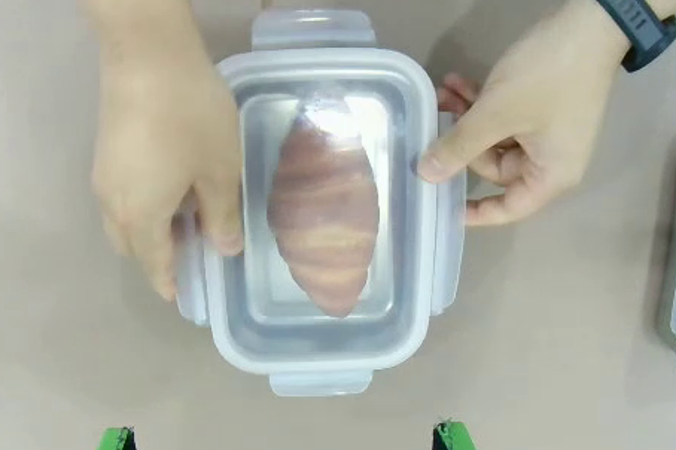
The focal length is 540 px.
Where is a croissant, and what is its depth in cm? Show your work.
Location: (323, 204)
Edges: (306, 292), (341, 133)
Size in pixels = √((341 − 306)² + (292 − 133)²) = 163 px
Real size ≈ 10.2 cm
Distance = focal length × real size / size in pixels = 540 × 10.2 / 163 = 33.8 cm
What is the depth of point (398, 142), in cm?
31.1
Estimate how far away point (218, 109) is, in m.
0.23
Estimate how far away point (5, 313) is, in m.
0.40
